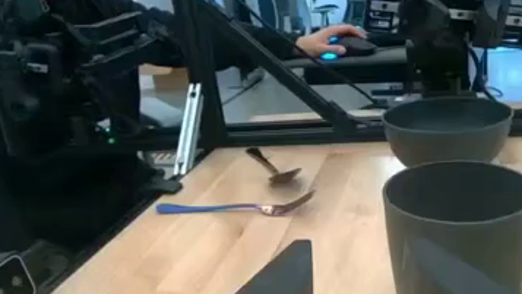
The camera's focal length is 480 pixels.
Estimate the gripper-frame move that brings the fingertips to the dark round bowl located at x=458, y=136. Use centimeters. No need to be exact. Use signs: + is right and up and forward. (14, -8, 38)
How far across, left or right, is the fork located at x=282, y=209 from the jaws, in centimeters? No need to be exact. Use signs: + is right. -5
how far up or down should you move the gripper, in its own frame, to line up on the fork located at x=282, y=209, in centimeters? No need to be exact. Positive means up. -17
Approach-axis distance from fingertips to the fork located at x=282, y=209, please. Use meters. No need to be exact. 0.39
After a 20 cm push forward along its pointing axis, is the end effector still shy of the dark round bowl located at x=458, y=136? Yes
